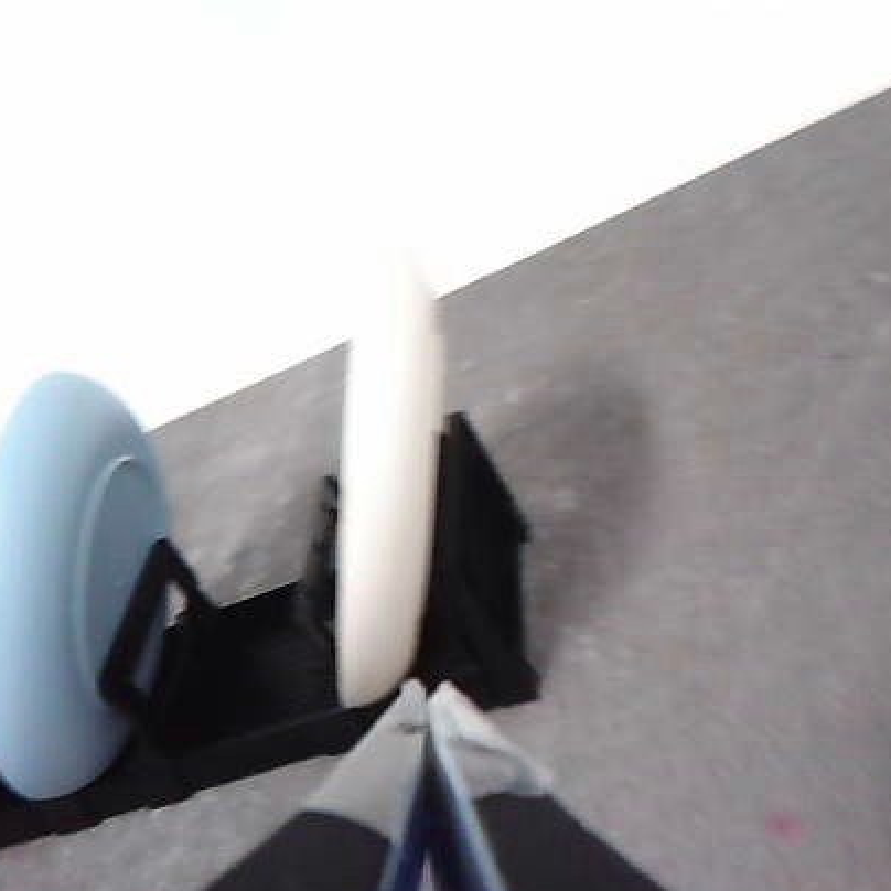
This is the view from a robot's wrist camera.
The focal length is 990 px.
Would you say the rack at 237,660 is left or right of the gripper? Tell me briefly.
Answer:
Left, as far as I can tell.
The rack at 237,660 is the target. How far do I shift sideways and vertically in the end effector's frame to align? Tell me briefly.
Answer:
Move 10.2 cm to the left and 18.6 cm down.
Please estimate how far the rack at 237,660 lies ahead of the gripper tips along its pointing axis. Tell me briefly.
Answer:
Roughly 35.3 cm ahead of the tips.
